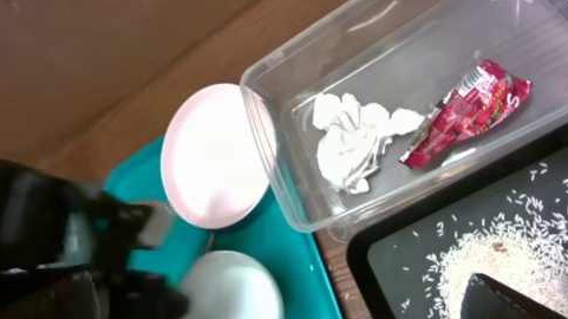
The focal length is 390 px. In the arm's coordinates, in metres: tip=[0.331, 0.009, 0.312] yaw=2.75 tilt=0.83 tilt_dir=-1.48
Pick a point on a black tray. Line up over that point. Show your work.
Black tray: at (399, 261)
Going straight down, the gripper lands at: (427, 272)
Gap right in the image ~ -0.025 m
Gap up in the image ~ 0.010 m
Image right, in the arm's axes = (cos(yaw), sin(yaw)) = (cos(2.75), sin(2.75)) = (-0.924, 0.382)
Image up, in the arm's axes = (-sin(yaw), cos(yaw)) = (-0.382, -0.924)
Move = gap right * image right + gap up * image up = -0.025 * (-0.924, 0.382) + 0.010 * (-0.382, -0.924) = (0.019, -0.019) m
Target = tip + move = (0.331, 0.009) + (0.019, -0.019) = (0.350, -0.010) m
Length of the move = sqrt(0.019**2 + (-0.019)**2) = 0.027 m
Already lined up (within 0.02 m)? 0.027 >= 0.02, so no
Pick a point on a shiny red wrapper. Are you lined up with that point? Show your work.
Shiny red wrapper: at (468, 110)
Going straight down, the gripper lands at: (427, 272)
Gap right in the image ~ 0.053 m
Gap up in the image ~ 0.151 m
Image right, in the arm's axes = (cos(yaw), sin(yaw)) = (cos(2.75), sin(2.75)) = (-0.924, 0.382)
Image up, in the arm's axes = (-sin(yaw), cos(yaw)) = (-0.382, -0.924)
Move = gap right * image right + gap up * image up = 0.053 * (-0.924, 0.382) + 0.151 * (-0.382, -0.924) = (-0.107, -0.119) m
Target = tip + move = (0.331, 0.009) + (-0.107, -0.119) = (0.224, -0.110) m
Length of the move = sqrt((-0.107)**2 + (-0.119)**2) = 0.160 m
Lined up (within 0.02 m)? 0.160 >= 0.02, so no
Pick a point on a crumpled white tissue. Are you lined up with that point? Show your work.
Crumpled white tissue: at (358, 136)
Going straight down, the gripper lands at: (427, 272)
Gap right in the image ~ -0.053 m
Gap up in the image ~ 0.137 m
Image right, in the arm's axes = (cos(yaw), sin(yaw)) = (cos(2.75), sin(2.75)) = (-0.924, 0.382)
Image up, in the arm's axes = (-sin(yaw), cos(yaw)) = (-0.382, -0.924)
Move = gap right * image right + gap up * image up = -0.053 * (-0.924, 0.382) + 0.137 * (-0.382, -0.924) = (-0.003, -0.147) m
Target = tip + move = (0.331, 0.009) + (-0.003, -0.147) = (0.328, -0.138) m
Length of the move = sqrt((-0.003)**2 + (-0.147)**2) = 0.147 m
Lined up (within 0.02 m)? 0.147 >= 0.02, so no
